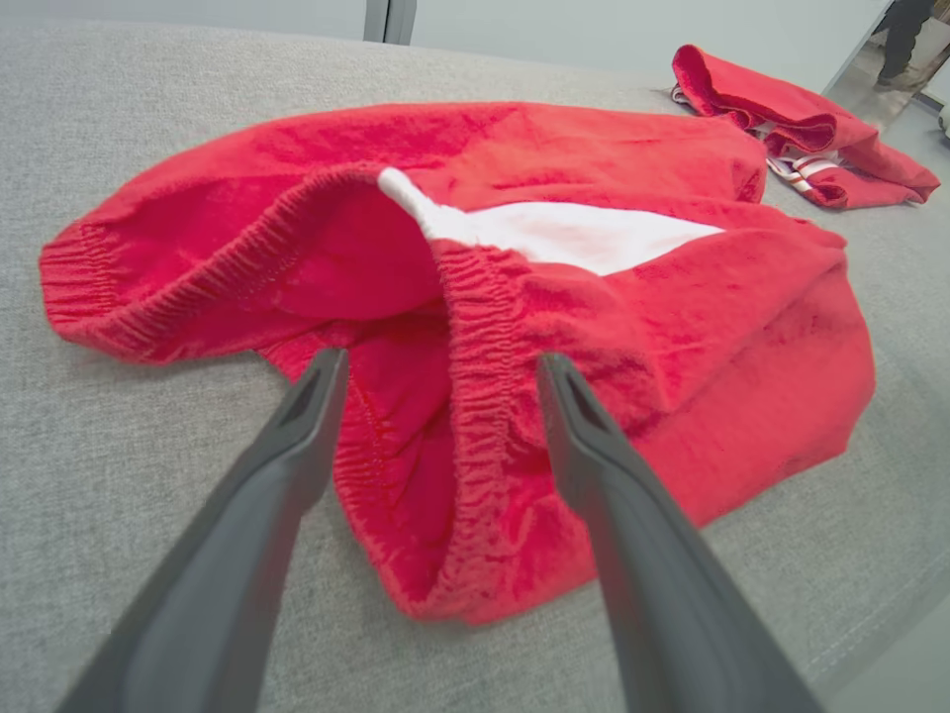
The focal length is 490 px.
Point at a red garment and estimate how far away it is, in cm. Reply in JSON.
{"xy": [816, 140], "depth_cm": 35.1}
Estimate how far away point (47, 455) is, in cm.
12.9
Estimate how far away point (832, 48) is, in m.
0.980
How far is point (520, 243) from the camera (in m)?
0.148
